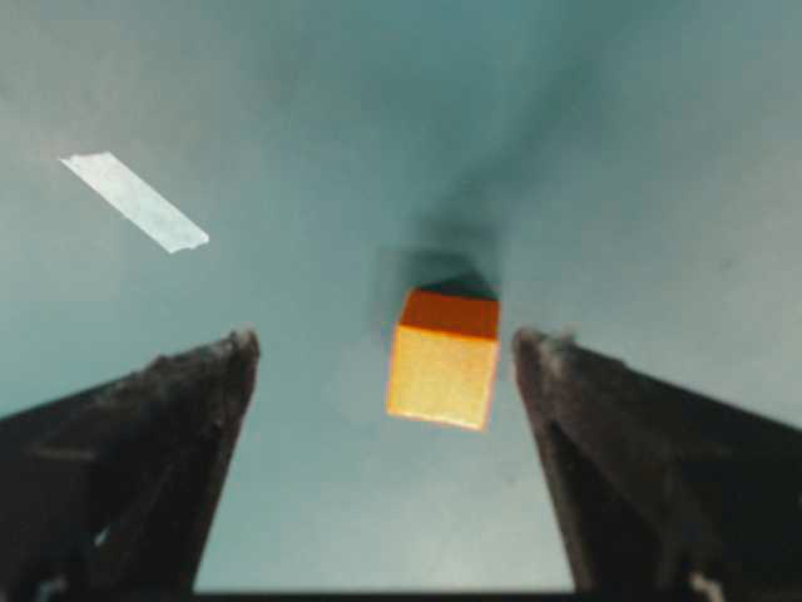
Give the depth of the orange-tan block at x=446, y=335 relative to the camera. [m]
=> 0.181 meters.
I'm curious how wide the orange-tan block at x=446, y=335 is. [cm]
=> 2.3 centimeters.
